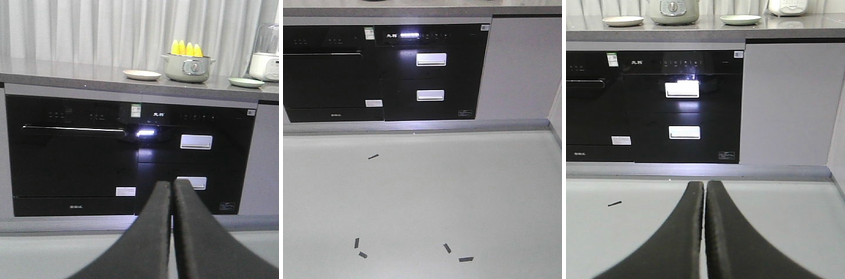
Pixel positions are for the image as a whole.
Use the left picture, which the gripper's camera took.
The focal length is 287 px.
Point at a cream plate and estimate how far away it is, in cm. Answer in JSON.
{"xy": [142, 74], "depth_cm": 151.7}
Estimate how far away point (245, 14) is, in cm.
192.1
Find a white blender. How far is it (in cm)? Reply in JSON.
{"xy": [269, 53], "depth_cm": 189.1}
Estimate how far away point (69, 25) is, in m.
1.78
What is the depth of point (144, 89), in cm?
133.7
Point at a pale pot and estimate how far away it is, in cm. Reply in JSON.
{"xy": [188, 68], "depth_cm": 143.7}
